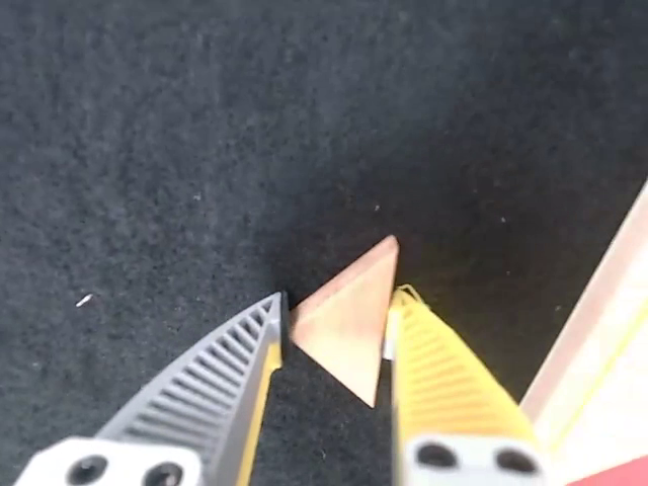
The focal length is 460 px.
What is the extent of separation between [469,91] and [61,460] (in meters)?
0.094

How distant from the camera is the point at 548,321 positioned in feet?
0.369

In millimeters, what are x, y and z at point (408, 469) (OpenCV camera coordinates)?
(14, 35, 70)

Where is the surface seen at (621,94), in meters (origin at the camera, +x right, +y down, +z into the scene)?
(0.058, -0.027, 0.087)

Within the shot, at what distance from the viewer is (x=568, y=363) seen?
117mm

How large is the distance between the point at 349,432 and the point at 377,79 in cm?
9.4

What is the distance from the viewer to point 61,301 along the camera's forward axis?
0.360 feet

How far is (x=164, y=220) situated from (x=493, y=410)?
2.99 inches

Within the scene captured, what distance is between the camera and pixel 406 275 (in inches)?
4.20

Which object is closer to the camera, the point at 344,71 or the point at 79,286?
the point at 344,71

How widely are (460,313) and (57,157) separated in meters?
0.095

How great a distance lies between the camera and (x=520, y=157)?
0.309ft

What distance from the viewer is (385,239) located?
10.3cm

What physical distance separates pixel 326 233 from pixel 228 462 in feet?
0.158

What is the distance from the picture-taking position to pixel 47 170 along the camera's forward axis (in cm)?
9.6

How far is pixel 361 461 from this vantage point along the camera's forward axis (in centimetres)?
13.3

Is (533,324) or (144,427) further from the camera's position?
(533,324)

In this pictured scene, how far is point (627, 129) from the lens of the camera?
9.0cm

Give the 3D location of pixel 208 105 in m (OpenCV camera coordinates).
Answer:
(-0.020, -0.025, 0.089)

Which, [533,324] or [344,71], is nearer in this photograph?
[344,71]

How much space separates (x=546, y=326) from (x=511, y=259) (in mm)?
22
